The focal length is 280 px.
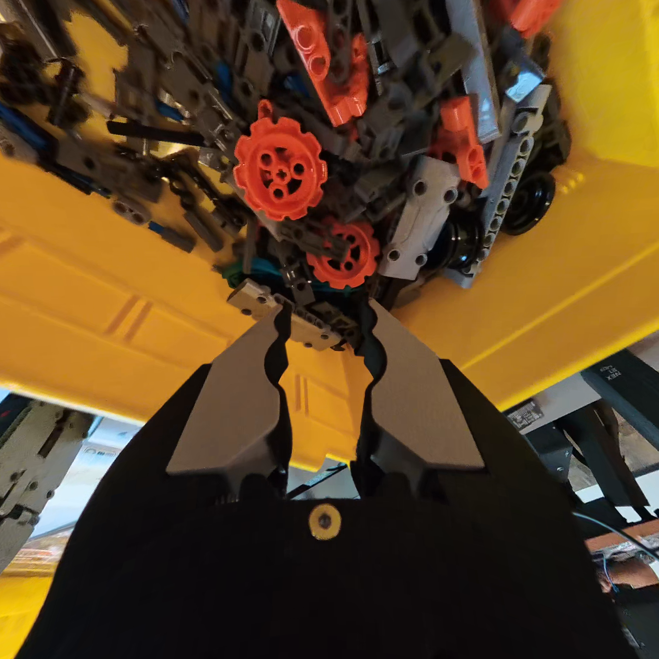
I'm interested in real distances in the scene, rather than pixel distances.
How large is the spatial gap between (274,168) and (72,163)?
0.297ft

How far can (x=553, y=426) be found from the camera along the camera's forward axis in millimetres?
1169

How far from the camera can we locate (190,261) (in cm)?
16.0

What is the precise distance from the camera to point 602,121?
12.4cm

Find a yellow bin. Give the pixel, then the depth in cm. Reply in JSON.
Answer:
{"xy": [107, 285], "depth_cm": 11.8}

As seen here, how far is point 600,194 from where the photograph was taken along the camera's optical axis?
0.131 m

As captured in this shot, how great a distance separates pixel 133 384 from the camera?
0.105 meters

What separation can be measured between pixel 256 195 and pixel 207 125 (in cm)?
3.3

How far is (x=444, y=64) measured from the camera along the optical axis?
0.096 m

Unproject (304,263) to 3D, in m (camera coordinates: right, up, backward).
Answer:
(-0.014, 0.037, -0.156)

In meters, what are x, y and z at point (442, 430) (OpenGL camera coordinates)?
(0.029, -0.026, -0.071)

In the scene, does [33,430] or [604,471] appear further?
[604,471]

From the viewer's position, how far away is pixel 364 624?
0.129ft

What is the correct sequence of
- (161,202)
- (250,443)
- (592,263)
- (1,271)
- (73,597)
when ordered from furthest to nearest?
(161,202), (592,263), (1,271), (250,443), (73,597)

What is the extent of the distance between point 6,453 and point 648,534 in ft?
5.033

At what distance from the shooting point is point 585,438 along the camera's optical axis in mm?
1126

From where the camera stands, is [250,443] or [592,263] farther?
[592,263]

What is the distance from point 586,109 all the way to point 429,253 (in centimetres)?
8.8
